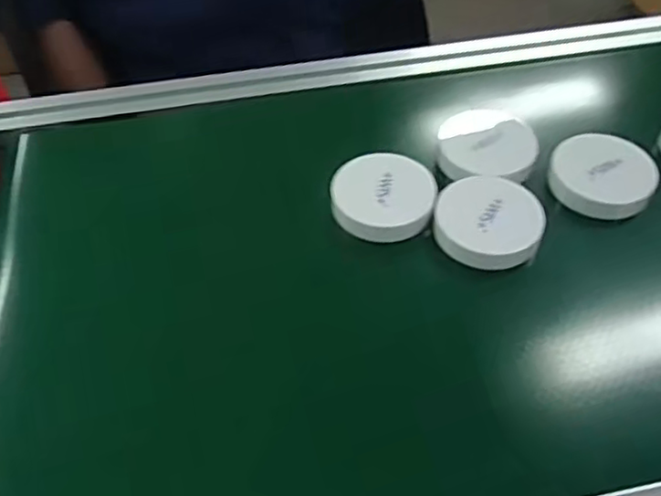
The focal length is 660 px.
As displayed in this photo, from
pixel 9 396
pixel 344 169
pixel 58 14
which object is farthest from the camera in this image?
pixel 58 14

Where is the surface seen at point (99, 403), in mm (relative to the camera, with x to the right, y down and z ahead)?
(-163, 110, 469)

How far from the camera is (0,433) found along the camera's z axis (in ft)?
1.435

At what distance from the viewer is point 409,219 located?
0.482 meters

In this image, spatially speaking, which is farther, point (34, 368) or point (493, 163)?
point (493, 163)

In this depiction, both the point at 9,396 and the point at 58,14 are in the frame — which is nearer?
the point at 9,396

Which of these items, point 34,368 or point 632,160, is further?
point 632,160

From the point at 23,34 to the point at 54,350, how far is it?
57.1cm

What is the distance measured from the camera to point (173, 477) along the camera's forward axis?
0.463 metres

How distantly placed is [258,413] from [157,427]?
0.238 feet

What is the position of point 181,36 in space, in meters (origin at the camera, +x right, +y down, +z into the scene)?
(-0.205, -0.291, 0.918)

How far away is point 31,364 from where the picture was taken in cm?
46.0

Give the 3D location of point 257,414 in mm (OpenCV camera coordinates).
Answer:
(-53, 121, 477)

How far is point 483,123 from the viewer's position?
20.82 inches

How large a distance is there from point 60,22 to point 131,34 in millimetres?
89

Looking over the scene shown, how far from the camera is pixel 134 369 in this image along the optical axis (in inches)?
18.91

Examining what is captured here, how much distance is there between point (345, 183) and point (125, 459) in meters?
0.254

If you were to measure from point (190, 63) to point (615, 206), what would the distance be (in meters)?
0.643

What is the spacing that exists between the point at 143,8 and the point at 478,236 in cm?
63.6

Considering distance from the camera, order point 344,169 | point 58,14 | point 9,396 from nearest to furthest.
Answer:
point 9,396 → point 344,169 → point 58,14

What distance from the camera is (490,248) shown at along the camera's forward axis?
46.2 cm

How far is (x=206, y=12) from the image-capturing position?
2.960 feet

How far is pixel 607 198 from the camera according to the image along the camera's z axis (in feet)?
1.636
